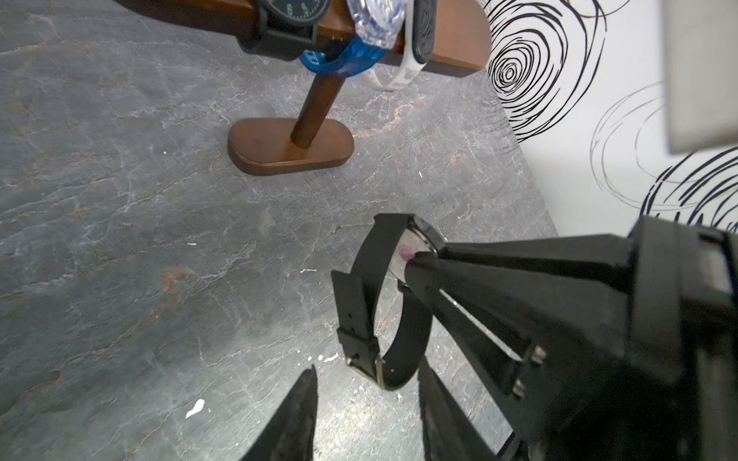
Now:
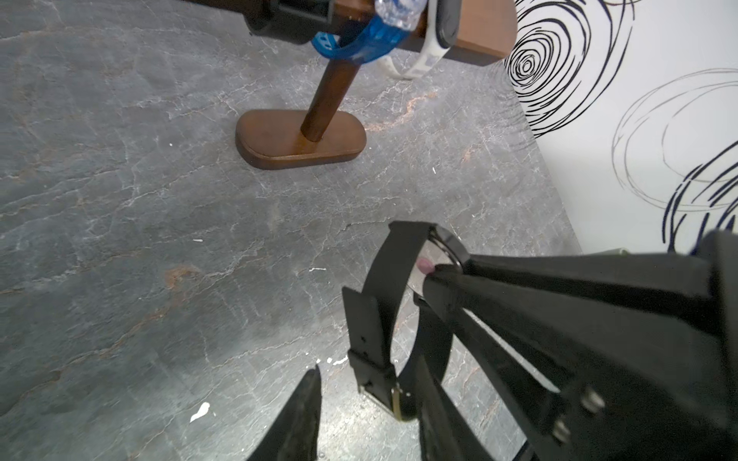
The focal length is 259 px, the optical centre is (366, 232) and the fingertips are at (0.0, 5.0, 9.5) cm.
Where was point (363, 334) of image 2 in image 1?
[350, 311]
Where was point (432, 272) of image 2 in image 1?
[413, 258]
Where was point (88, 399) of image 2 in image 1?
[87, 397]
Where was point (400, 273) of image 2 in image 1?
[383, 255]
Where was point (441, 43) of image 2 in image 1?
[418, 59]
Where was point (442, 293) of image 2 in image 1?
[421, 276]
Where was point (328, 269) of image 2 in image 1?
[318, 270]
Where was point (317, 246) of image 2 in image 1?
[307, 248]
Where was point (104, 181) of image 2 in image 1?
[100, 188]
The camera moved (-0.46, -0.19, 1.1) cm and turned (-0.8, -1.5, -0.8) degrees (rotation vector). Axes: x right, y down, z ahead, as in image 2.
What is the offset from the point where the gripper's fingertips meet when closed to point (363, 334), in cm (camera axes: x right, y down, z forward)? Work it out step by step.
Same point in image 1: (350, 311)
Lens distortion: small, but non-square pixels can throw off triangulation
Estimated depth ≈ 9.6 cm
Right of the camera ≈ -0.1 cm
Down from the camera ≈ 3.5 cm
Offset = (right, down, depth) - fingertips = (-0.1, 3.5, 9.6) - (0.0, 5.0, 9.5) = (-0.1, -1.5, 0.1) cm
Would the fingertips close on that exact spot? maybe
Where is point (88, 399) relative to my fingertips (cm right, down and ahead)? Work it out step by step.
Same point in image 1: (87, 397)
Lens distortion: small, but non-square pixels can throw off triangulation
Estimated depth ≈ 14.0 cm
Right of the camera ≈ -15.1 cm
Down from the camera ≈ 8.5 cm
Offset = (right, down, depth) - fingertips = (-15.1, 8.5, 14.0) - (0.0, 5.0, 9.5) = (-15.1, 3.5, 4.5) cm
Would the fingertips close on that exact spot? no
